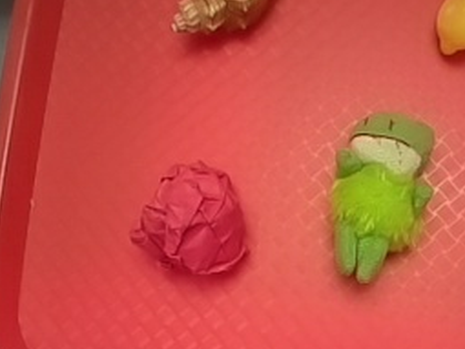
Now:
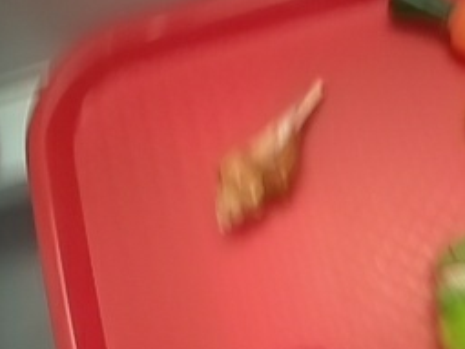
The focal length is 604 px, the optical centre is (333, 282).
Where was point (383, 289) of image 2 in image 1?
[302, 139]
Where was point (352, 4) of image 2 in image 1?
out of view
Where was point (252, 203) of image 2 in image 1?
[214, 19]
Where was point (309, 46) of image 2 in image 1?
out of view
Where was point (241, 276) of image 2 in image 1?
[182, 83]
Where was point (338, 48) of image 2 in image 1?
out of view
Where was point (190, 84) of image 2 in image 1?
out of view
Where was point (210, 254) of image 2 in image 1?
[163, 55]
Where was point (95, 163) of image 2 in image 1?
out of view
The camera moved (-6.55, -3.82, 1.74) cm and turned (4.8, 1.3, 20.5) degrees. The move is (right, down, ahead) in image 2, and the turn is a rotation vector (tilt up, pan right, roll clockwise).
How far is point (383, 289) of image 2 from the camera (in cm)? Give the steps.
Same point in image 1: (302, 139)
Lens distortion: small
Corrected for the turn = (302, 139) rotated by (-4.8, -1.3, -20.5) degrees = (250, 212)
Disparity in x = 250 - 383 = -133 px
Pixels from centre = 250 - 333 = -83 px
Depth = (focal length * move right - pixels from centre * move ahead) / disparity = (604 * (-6.55) - (-83) * 1.74) / (-133) = (-3956.2 - (-144.42)) / (-133) = -3811.78 / (-133) = 28.7 cm
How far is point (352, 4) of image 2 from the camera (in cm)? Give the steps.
Same point in image 1: out of view, so can't triangulate
Estimated depth ≈ 30.7 cm
